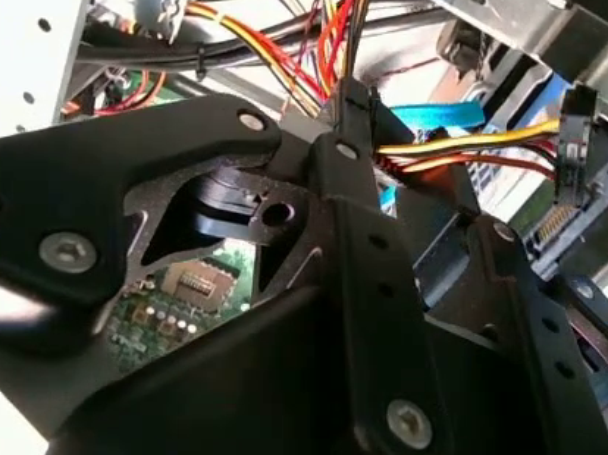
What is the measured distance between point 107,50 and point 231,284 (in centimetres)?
19.1

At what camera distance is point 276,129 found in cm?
11.6

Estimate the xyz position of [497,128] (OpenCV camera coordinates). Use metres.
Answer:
(0.065, -0.033, 0.188)

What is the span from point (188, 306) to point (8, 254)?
0.330m

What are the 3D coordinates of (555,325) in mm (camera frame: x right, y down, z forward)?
(43, 17, 98)

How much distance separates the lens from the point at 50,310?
0.225ft

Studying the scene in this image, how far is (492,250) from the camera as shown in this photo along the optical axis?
11.7 centimetres

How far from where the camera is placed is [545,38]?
106 mm

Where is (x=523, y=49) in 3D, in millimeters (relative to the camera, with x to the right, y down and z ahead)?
(43, -35, 108)

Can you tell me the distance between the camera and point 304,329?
8.3 cm

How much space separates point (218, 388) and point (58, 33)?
0.316 ft

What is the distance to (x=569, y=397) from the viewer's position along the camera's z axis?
0.083 m

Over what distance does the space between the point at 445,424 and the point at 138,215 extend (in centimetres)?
5.6

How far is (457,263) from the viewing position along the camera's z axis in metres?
0.128

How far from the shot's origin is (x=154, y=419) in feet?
0.211

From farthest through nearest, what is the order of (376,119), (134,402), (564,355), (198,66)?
(198,66) → (376,119) → (564,355) → (134,402)

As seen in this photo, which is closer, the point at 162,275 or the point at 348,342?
the point at 348,342

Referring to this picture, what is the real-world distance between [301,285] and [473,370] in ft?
0.100

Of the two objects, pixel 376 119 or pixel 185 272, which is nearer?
pixel 376 119

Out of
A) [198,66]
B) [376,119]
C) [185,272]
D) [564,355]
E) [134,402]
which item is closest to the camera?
[134,402]

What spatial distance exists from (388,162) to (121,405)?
0.293 feet

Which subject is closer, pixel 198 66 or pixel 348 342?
pixel 348 342

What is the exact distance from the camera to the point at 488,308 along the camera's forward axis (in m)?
0.106
